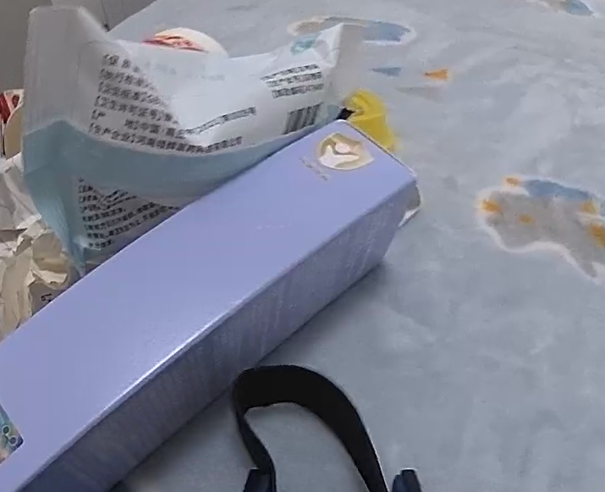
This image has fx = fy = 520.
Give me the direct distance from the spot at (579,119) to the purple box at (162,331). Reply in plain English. Somewhere around 9.5 inches.
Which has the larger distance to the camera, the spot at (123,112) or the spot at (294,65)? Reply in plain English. That's the spot at (294,65).
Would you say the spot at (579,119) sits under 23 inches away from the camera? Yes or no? Yes.
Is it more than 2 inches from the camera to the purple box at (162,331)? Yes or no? Yes.
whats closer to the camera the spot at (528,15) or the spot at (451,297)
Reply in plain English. Pretty sure it's the spot at (451,297).
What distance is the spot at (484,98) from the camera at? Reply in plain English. 10.4 inches.
